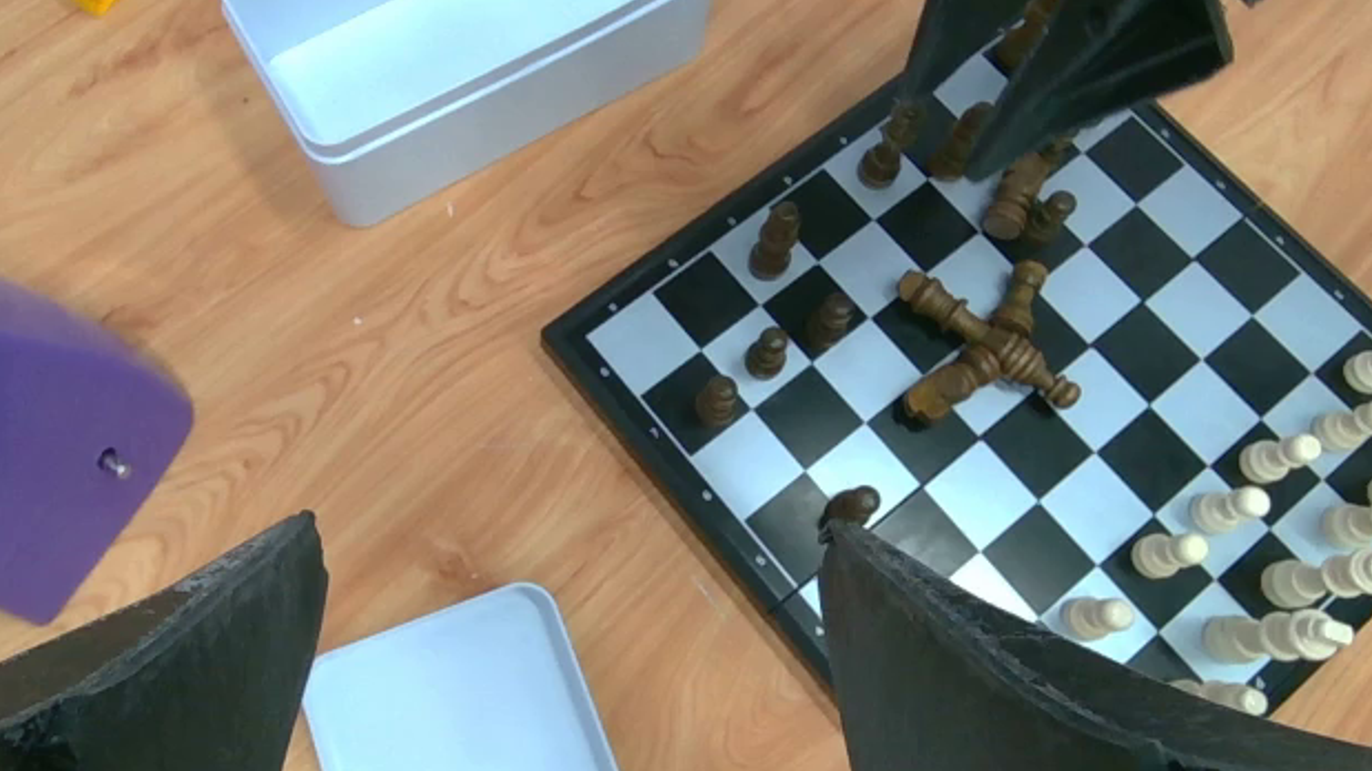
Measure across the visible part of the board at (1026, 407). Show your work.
Actual size ≈ 28.2 cm
Edge pixels: (795, 148), (1284, 698)
Size in the image = sqrt((1284 - 795)^2 + (698 - 148)^2) = 736 px
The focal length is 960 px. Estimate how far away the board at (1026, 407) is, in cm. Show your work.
Distance from the camera = focal length * actual size / size in the image = 960 * 28.2 / 736 = 36.8 cm
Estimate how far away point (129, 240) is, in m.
0.416
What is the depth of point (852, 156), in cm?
41.0
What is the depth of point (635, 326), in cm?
38.8
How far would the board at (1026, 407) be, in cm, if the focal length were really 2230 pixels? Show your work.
Distance from the camera = focal length * actual size / size in the image = 2230 * 28.2 / 736 = 85.4 cm
